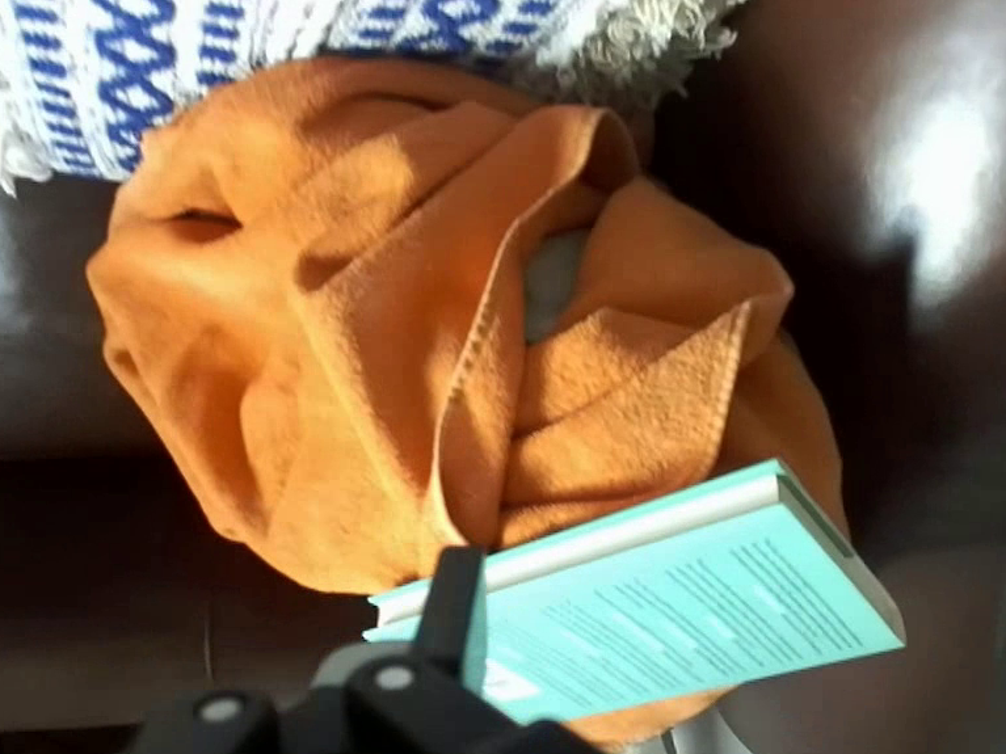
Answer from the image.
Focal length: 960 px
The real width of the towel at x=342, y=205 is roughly 26.4 cm.
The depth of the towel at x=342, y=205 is 49.4 cm.
